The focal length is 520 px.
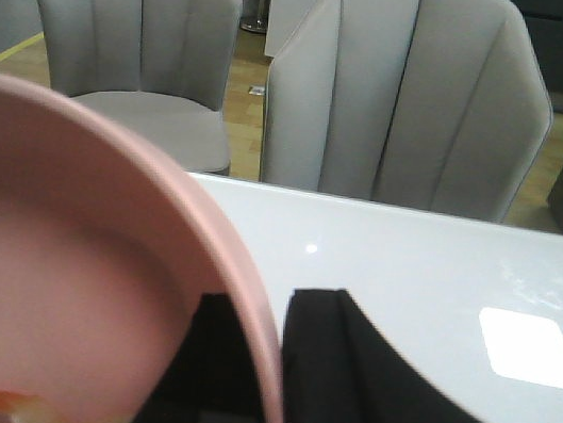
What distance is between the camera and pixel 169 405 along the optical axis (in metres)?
0.077

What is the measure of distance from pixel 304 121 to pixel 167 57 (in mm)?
635

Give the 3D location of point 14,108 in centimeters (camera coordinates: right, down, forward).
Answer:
(-5.9, -2.3, 11.4)

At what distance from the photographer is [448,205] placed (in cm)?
102.9

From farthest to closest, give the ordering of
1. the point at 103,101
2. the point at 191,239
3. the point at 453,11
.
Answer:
the point at 103,101
the point at 453,11
the point at 191,239

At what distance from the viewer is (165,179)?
0.316 ft

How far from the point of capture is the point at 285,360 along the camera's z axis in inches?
3.57

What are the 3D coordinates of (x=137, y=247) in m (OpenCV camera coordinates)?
(-0.039, 0.010, 0.140)

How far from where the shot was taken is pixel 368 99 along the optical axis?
3.350ft

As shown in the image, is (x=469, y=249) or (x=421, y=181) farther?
(x=421, y=181)

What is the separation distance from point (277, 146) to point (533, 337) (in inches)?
23.90

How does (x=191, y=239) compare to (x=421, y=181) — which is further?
(x=421, y=181)

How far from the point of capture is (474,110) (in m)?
0.958

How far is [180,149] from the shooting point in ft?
4.231

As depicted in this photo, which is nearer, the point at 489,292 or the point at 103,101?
the point at 489,292

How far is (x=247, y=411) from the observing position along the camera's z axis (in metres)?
0.078

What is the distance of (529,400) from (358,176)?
2.360 ft

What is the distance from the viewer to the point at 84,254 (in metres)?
0.144

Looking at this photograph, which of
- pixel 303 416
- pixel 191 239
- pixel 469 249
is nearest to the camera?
pixel 303 416

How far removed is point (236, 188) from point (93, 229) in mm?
456

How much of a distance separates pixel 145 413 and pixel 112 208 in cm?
7.1

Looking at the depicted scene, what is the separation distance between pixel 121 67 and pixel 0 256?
1.421 metres

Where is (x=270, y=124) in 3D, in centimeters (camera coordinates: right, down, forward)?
(-2.0, -16.2, 96.2)
